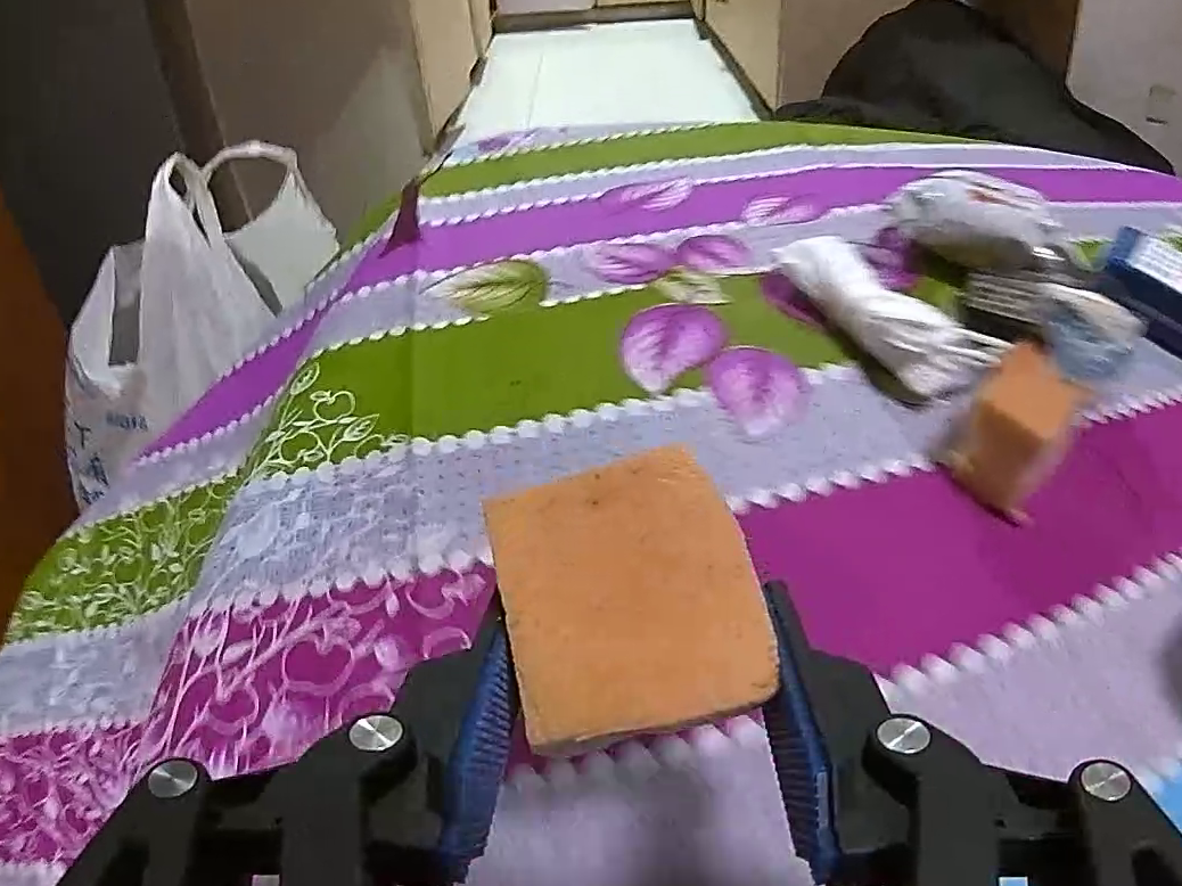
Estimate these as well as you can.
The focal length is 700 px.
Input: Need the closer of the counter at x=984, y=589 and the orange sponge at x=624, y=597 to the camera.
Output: the orange sponge
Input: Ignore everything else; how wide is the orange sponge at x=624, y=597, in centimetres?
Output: around 3.9 cm
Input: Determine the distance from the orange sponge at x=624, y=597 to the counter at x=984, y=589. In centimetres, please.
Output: around 12.6 cm
